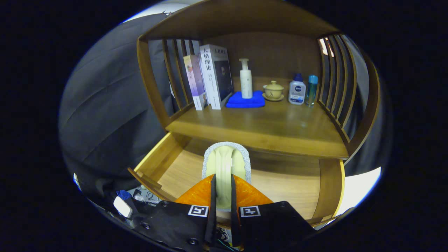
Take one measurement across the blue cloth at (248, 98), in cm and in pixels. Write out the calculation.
Actual span ≈ 12.6 cm
Edge pixels: (228, 100), (264, 98)
Span in pixels = √((264 − 228)² + (100 − 98)²) = 36 px
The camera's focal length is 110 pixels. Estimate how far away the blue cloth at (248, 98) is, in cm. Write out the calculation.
Depth = focal length × actual span / span in pixels = 110 × 12.6 / 36 = 38.5 cm
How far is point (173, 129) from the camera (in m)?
0.32
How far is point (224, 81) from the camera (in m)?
0.38
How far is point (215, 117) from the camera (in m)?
0.35
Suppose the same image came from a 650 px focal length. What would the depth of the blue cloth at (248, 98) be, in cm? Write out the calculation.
Depth = focal length × actual span / span in pixels = 650 × 12.6 / 36 = 227.5 cm
